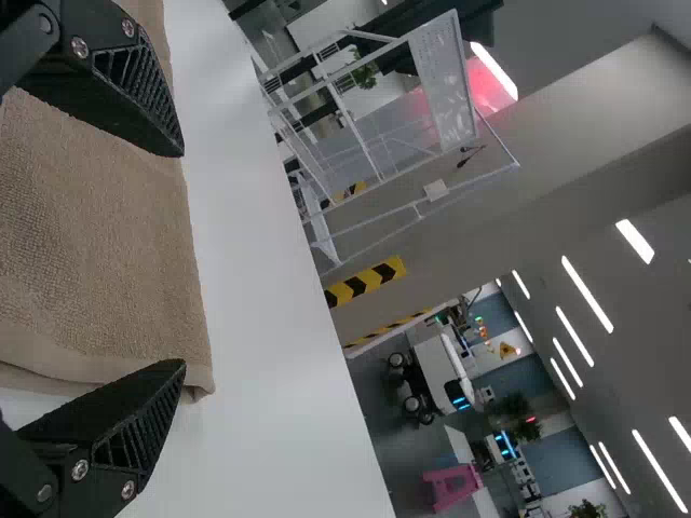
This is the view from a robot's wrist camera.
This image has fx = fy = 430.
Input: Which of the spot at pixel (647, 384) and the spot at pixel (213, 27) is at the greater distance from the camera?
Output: the spot at pixel (647, 384)
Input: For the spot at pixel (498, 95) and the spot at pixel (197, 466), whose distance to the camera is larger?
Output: the spot at pixel (498, 95)
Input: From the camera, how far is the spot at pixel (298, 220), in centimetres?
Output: around 75.8cm
